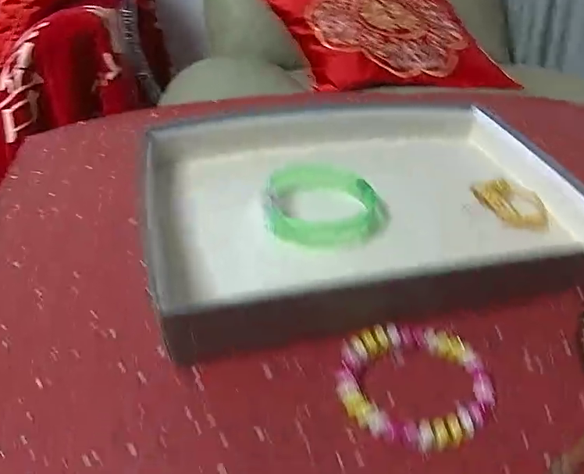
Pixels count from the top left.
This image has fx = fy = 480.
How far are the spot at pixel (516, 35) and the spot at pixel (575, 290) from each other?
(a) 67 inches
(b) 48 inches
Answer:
(b) 48 inches
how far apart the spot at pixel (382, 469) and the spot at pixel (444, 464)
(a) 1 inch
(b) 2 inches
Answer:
(a) 1 inch
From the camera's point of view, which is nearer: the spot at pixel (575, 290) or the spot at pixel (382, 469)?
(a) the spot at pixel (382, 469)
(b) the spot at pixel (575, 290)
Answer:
(a) the spot at pixel (382, 469)
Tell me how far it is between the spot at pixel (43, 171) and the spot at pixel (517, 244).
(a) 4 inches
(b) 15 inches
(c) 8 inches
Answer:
(b) 15 inches
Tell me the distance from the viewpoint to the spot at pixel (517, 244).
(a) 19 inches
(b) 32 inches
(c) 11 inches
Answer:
(c) 11 inches
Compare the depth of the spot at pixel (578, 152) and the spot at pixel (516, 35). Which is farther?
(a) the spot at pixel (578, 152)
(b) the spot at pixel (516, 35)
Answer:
(b) the spot at pixel (516, 35)
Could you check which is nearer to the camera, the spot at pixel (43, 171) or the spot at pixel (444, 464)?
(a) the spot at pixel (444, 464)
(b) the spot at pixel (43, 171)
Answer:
(a) the spot at pixel (444, 464)
